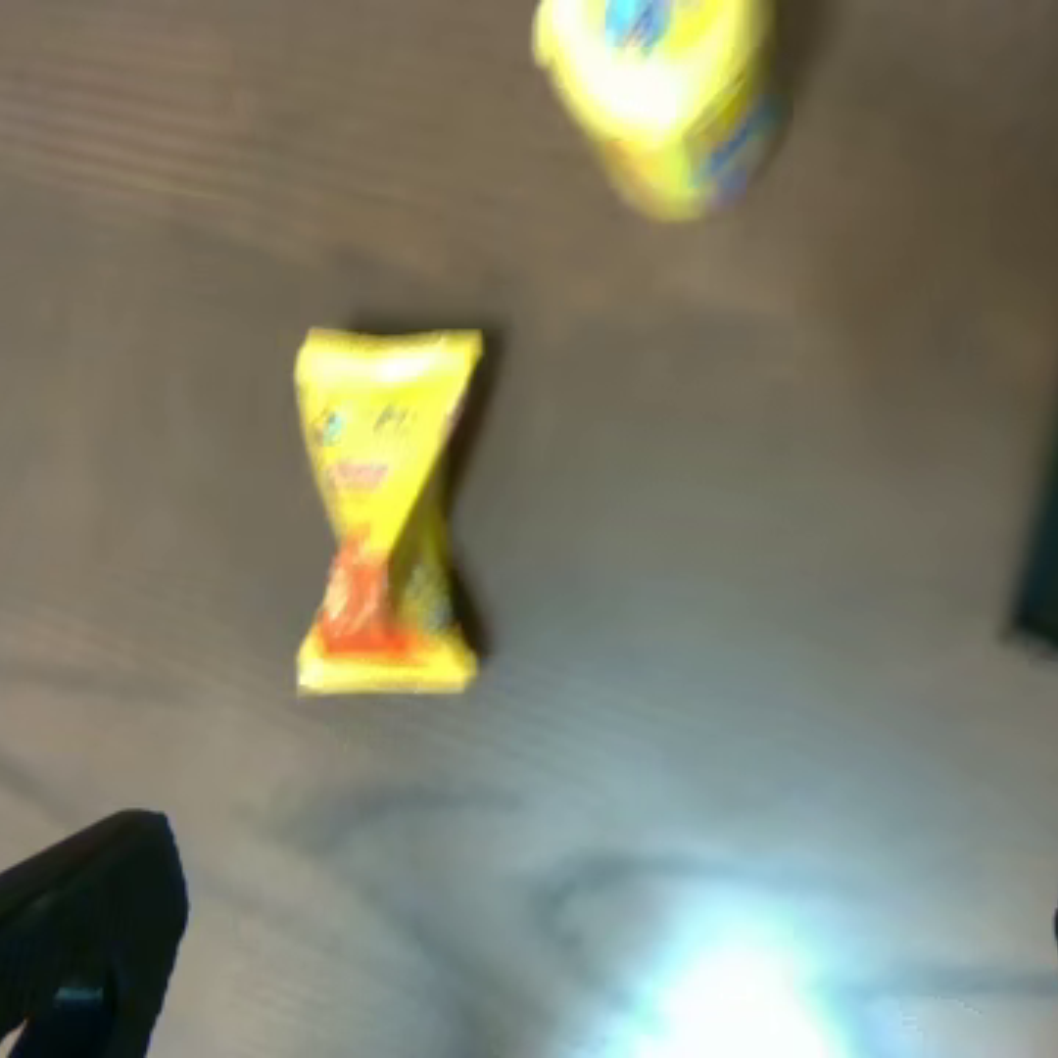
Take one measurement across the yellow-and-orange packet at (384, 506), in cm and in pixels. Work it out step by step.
Real size: about 12.7 cm
Opposite edges: (381, 693), (388, 337)
Apparent size = sqrt((388 - 381)^2 + (693 - 337)^2) = 356 px
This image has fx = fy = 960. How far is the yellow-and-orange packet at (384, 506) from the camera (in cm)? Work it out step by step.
Distance = focal length * real size / apparent size = 960 * 12.7 / 356 = 34.2 cm
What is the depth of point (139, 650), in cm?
38.1
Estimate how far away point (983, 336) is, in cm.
31.5
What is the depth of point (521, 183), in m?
0.350
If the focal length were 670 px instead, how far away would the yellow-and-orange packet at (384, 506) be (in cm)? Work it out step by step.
Distance = focal length * real size / apparent size = 670 * 12.7 / 356 = 23.9 cm
